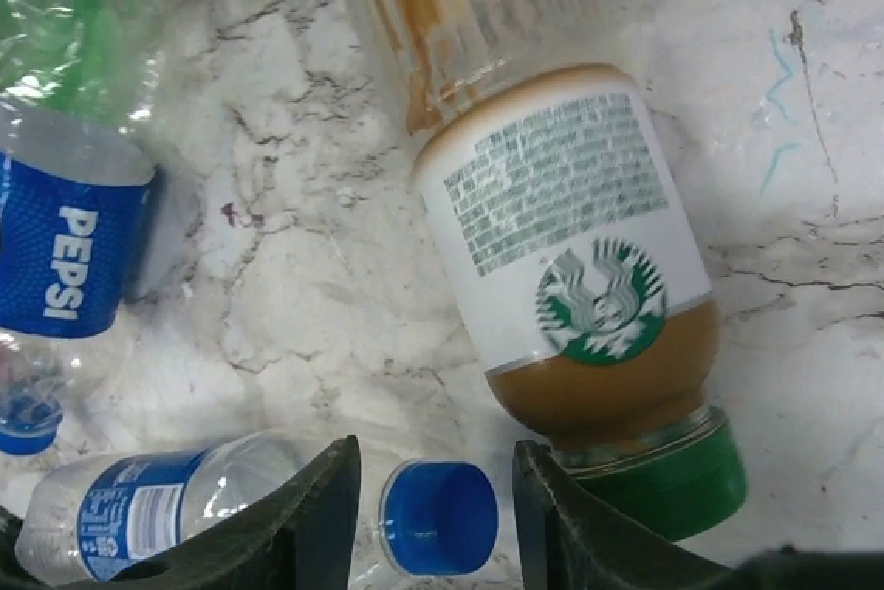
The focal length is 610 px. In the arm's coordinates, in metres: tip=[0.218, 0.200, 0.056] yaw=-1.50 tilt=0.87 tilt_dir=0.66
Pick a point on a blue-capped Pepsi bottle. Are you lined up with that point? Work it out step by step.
Blue-capped Pepsi bottle: pixel (59, 84)
Going straight down, the gripper lands at: (517, 418)
Offset right in the picture: about -0.149 m
Offset up in the picture: about 0.109 m
Picture right, in the arm's axes = (cos(yaw), sin(yaw)) = (cos(-1.50), sin(-1.50)) = (0.071, -0.997)
Picture up, in the arm's axes = (-sin(yaw), cos(yaw)) = (0.997, 0.071)
Move = offset right * picture right + offset up * picture up = -0.149 * (0.071, -0.997) + 0.109 * (0.997, 0.071) = (0.098, 0.156) m
Goal = tip + move = (0.218, 0.200) + (0.098, 0.156) = (0.316, 0.356) m
Distance to move = sqrt(0.098^2 + 0.156^2) = 0.184 m
Lined up (within 0.02 m)? 0.184 >= 0.02, so no
